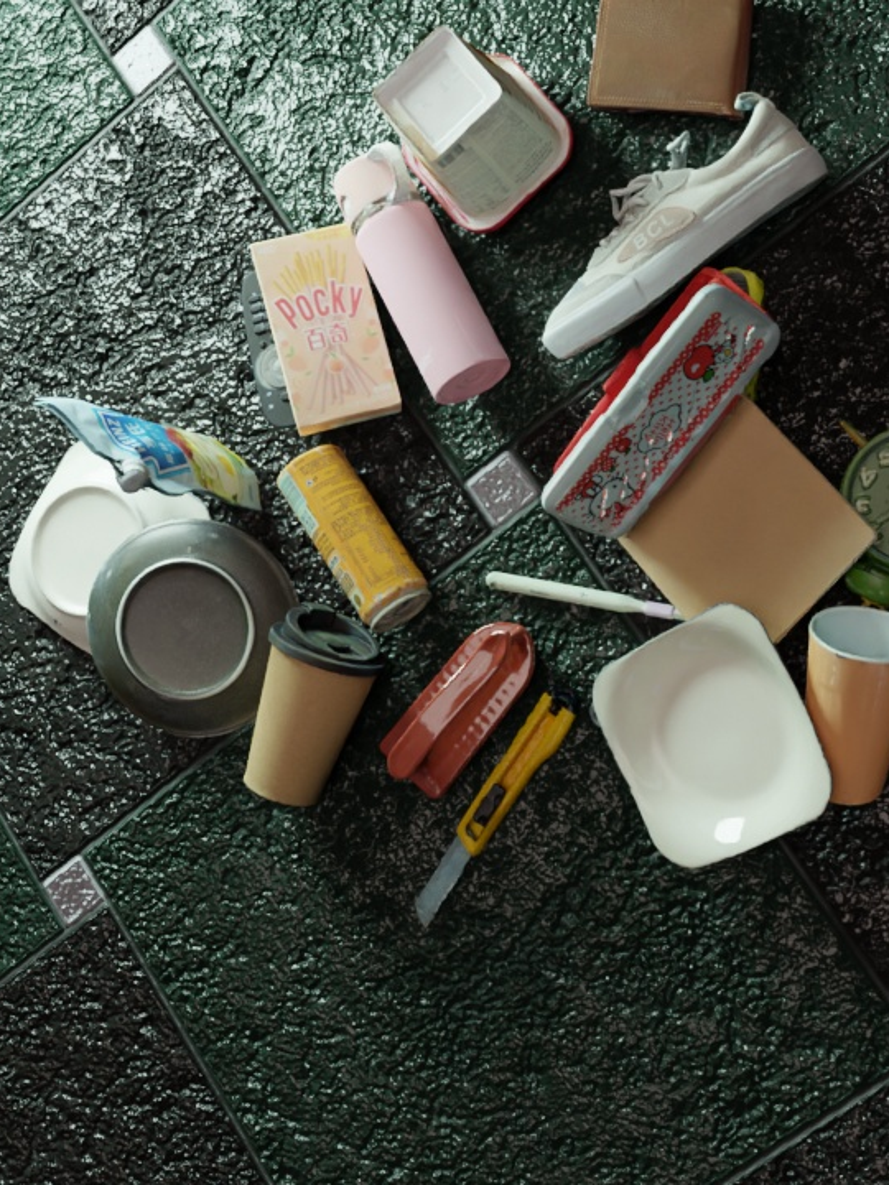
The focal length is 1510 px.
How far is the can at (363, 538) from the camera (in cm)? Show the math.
Edge pixels: (297, 455), (406, 623)
Real size across the line of sight ≈ 15.6 cm
Size in the image = sqrt((406 - 297)^2 + (623 - 455)^2) = 200 px
Depth = focal length * real size / size in the image = 1510 * 15.6 / 200 = 117.8 cm
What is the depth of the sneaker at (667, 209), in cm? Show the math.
Edge pixels: (541, 343), (809, 142)
Real size across the line of sight ≈ 24.5 cm
Size in the image = sqrt((809 - 541)^2 + (343 - 142)^2) = 335 px
Depth = focal length * real size / size in the image = 1510 * 24.5 / 335 = 110.4 cm
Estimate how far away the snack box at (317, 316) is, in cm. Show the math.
Edge pixels: (300, 232), (351, 424)
Real size across the line of sight ≈ 15.8 cm
Size in the image = sqrt((351 - 300)^2 + (424 - 232)^2) = 199 px
Depth = focal length * real size / size in the image = 1510 * 15.8 / 199 = 119.9 cm
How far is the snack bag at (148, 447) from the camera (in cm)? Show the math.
Edge pixels: (35, 404), (248, 464)
Real size across the line of sight ≈ 16.9 cm
Size in the image = sqrt((248 - 35)^2 + (464 - 404)^2) = 221 px
Depth = focal length * real size / size in the image = 1510 * 16.9 / 221 = 115.5 cm
